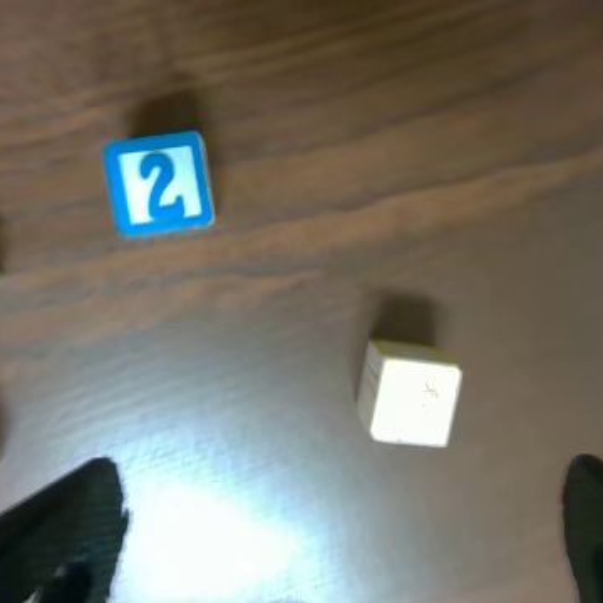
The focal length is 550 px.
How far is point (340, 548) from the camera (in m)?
0.237
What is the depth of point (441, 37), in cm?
20.8
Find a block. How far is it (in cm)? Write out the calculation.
Pixel: (411, 379)
Edges: (361, 387), (455, 402)
Size in pixels = √((455 − 361)² + (402 − 387)²) = 95 px
Real size ≈ 3.6 cm
Depth = focal length × real size ÷ size in pixels = 550 × 3.6 ÷ 95 = 20.8 cm
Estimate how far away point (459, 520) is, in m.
0.245
